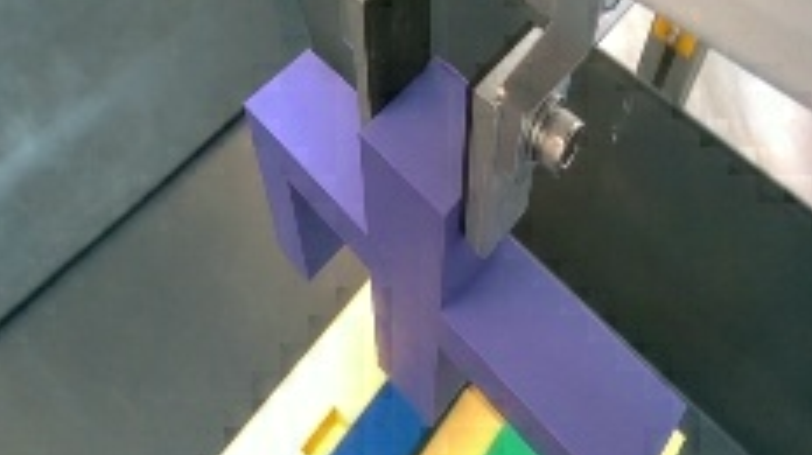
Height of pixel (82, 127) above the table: 5 cm
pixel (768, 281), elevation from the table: 11 cm
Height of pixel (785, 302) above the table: 11 cm
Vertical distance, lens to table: 41 cm
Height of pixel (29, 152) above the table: 6 cm
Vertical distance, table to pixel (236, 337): 0 cm
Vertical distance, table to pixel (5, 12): 11 cm
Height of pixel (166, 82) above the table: 4 cm
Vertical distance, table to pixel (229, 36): 4 cm
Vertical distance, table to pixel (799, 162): 2 cm
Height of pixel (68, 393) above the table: 0 cm
